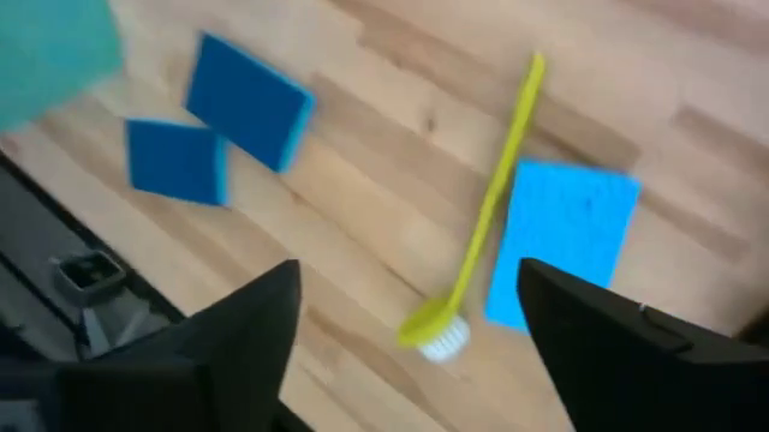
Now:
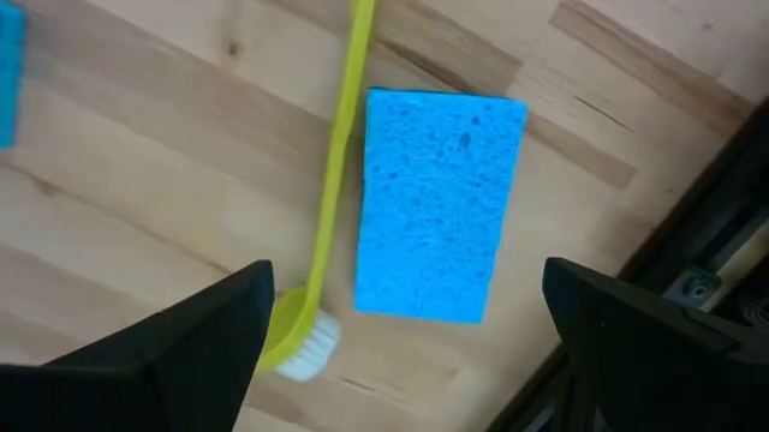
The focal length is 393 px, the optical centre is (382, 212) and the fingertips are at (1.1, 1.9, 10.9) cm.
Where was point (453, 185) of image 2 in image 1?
[575, 236]
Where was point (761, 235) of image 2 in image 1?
out of view
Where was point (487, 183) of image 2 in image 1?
[601, 238]
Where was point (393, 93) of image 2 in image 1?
[537, 164]
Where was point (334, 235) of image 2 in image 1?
[477, 261]
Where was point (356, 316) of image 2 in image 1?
[484, 325]
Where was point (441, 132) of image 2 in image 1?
[570, 196]
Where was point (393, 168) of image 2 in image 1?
[530, 217]
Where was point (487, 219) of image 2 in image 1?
[601, 266]
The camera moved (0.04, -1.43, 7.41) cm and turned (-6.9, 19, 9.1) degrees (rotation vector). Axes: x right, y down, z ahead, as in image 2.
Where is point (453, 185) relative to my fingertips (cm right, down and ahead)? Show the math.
In image 1: (575, 236)
Lens distortion: small, but there's too little parallax to triangulate reliably
Depth ≈ 16.2 cm
Right of the camera = (x - centre x) · depth / focal length = (453 - 382) · 16.2 / 393 = 2.9 cm
Down from the camera = (y - centre y) · depth / focal length = (185 - 212) · 16.2 / 393 = -1.1 cm
Offset = (right, down, depth) - fingertips = (2.9, -1.1, 16.2) - (1.1, 1.9, 10.9) = (1.8, -3.0, 5.3) cm
Between the fingers? no
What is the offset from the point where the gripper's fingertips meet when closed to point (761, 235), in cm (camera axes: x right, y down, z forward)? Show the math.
In image 1: out of view, so can't triangulate
Depth ≈ 16.1 cm
Right of the camera ≈ 15.8 cm
Down from the camera ≈ 1.0 cm
Offset = (right, down, depth) - fingertips = (15.8, 1.0, 16.1) - (1.1, 1.9, 10.9) = (14.7, -0.9, 5.2) cm
Between the fingers? no
